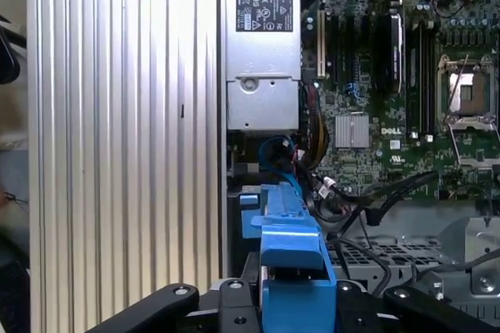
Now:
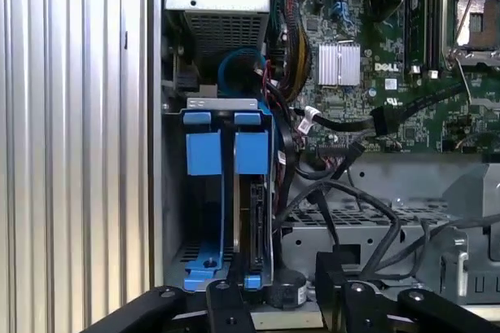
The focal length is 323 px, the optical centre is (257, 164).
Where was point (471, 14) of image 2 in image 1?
[461, 86]
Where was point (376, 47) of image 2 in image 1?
[382, 115]
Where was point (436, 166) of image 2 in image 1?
[434, 210]
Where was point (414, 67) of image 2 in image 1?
[413, 133]
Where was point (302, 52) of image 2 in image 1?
[321, 136]
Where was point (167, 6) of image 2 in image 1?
[229, 127]
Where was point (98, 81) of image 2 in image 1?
[162, 145]
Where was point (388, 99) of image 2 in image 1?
[392, 157]
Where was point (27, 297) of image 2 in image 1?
[110, 311]
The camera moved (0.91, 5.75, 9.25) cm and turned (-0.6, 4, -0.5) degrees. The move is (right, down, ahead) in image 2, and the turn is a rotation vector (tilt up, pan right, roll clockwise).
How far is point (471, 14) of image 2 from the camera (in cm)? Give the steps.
Match in image 1: (461, 86)
Lens distortion: small
With the camera's turn undone = (461, 86) rotated by (0.6, -4, 0.5) degrees = (432, 87)
Parallax in y = 87 - 14 = 73 px
Pixels from centre = 87 - 164 = -77 px
Depth = (focal length * move down - pixels from centre * move ahead) / parallax = (323 * 5.75 - (-77) * 9.25) / 73 = (1857.25 - (-712.25)) / 73 = 2569.5 / 73 = 35.2 cm
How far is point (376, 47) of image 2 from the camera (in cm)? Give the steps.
Match in image 1: (382, 115)
Lens distortion: small
With the camera's turn undone = (382, 115) rotated by (0.6, -4, 0.5) degrees = (357, 114)
Parallax in y = 114 - 47 = 67 px
Pixels from centre = 114 - 164 = -50 px
Depth = (focal length * move down - pixels from centre * move ahead) / parallax = (323 * 5.75 - (-50) * 9.25) / 67 = (1857.25 - (-462.5)) / 67 = 2319.75 / 67 = 34.6 cm
